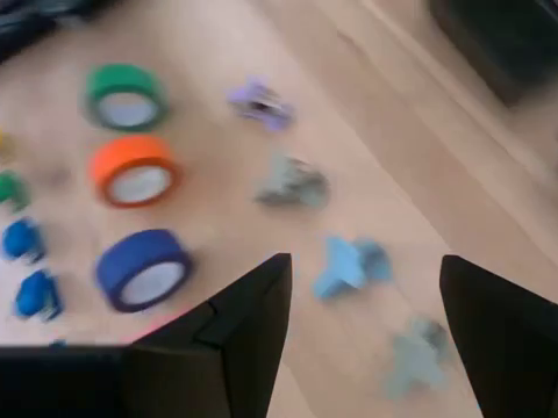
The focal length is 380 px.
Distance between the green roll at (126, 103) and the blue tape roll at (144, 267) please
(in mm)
About 173 mm
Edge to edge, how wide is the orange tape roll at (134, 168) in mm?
About 57 mm
